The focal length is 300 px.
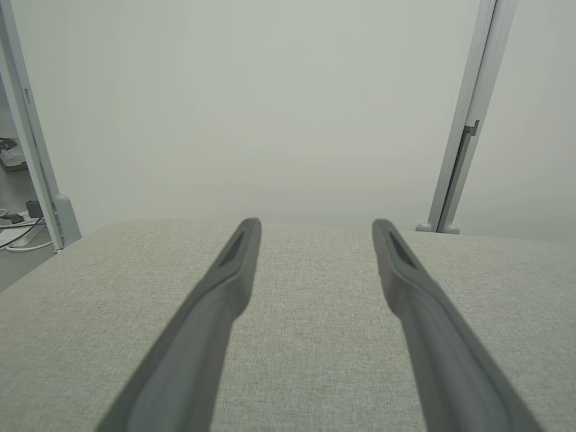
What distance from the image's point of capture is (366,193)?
2.359ft

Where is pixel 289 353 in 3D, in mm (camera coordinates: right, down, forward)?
(2, 112, 244)

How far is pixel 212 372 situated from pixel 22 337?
0.994 ft

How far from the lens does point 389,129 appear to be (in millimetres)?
642

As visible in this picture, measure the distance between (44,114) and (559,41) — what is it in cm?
116.5

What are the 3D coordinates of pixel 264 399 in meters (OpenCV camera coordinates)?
(-0.016, 0.130, 0.213)

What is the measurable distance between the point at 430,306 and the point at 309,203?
696 mm

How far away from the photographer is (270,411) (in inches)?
8.10

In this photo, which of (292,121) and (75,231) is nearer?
(292,121)

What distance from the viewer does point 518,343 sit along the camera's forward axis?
0.235 metres

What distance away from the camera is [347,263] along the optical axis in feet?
1.162

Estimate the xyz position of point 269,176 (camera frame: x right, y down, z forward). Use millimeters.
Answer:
(-43, -99, 743)

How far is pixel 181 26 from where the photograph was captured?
0.619 metres

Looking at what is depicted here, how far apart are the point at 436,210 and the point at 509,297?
1.515 ft

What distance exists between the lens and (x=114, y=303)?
30.8 centimetres

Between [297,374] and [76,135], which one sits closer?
[297,374]

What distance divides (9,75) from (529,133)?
125.0cm

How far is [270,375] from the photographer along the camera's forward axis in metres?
0.229

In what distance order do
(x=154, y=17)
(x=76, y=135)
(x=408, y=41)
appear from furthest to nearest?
(x=76, y=135), (x=154, y=17), (x=408, y=41)

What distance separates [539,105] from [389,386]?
2.269 feet

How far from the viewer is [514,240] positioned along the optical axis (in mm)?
406

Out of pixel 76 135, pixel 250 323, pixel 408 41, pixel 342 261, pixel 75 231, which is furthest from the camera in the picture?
pixel 75 231
